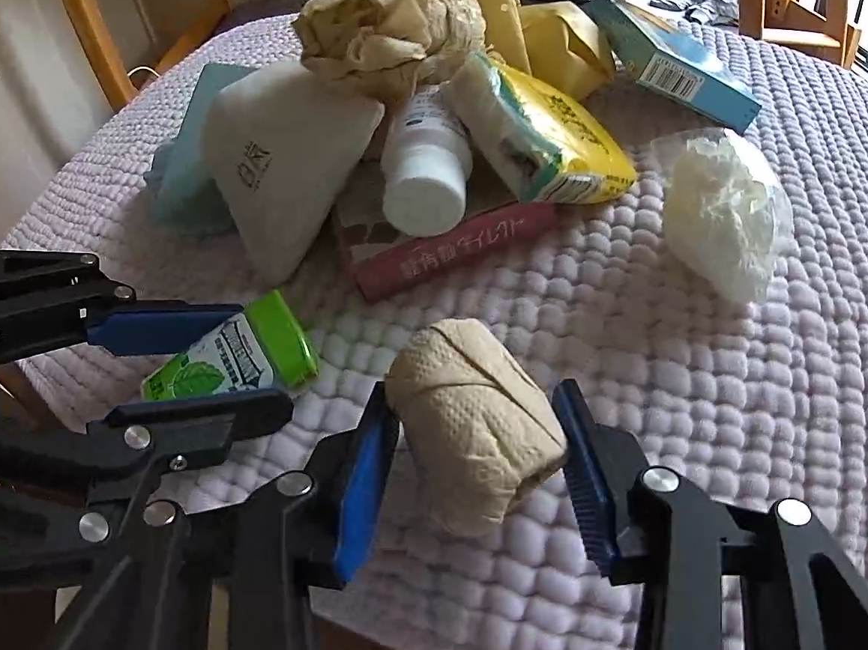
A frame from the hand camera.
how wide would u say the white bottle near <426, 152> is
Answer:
Approximately 3 cm.
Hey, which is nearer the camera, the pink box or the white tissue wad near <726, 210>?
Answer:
The white tissue wad.
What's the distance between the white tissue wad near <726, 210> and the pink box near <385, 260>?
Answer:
Approximately 12 cm.
